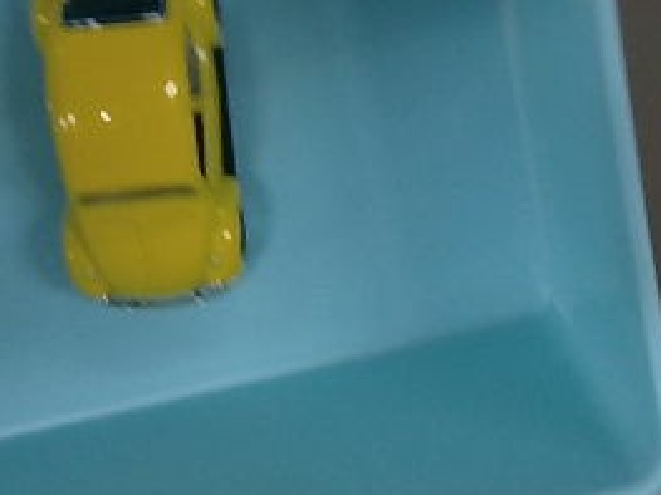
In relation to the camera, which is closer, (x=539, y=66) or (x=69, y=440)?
(x=539, y=66)

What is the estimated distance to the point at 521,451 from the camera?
286mm

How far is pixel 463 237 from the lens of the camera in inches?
13.53

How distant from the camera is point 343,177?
1.111 feet

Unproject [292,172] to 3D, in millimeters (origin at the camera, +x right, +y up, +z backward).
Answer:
(-11, 22, -338)

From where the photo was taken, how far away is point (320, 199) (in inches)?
13.41

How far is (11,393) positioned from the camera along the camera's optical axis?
1.169 feet

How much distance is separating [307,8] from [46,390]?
13.7 cm

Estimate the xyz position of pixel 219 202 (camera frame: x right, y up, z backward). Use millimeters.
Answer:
(-29, 12, -307)

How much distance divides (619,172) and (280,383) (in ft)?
0.45

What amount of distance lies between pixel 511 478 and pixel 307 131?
11.6 cm

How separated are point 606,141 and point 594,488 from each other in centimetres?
7.8

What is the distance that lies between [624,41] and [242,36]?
0.363ft

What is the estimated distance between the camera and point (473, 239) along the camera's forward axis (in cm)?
34.4

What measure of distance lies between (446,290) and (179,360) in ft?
0.27

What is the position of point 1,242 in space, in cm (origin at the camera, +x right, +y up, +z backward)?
(-9.4, 0.2, -34.3)

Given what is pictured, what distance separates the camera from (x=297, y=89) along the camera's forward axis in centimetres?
33.1

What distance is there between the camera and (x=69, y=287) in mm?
347

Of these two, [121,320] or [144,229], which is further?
[121,320]

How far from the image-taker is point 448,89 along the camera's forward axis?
0.33 metres

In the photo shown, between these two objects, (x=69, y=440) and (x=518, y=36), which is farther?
(x=69, y=440)
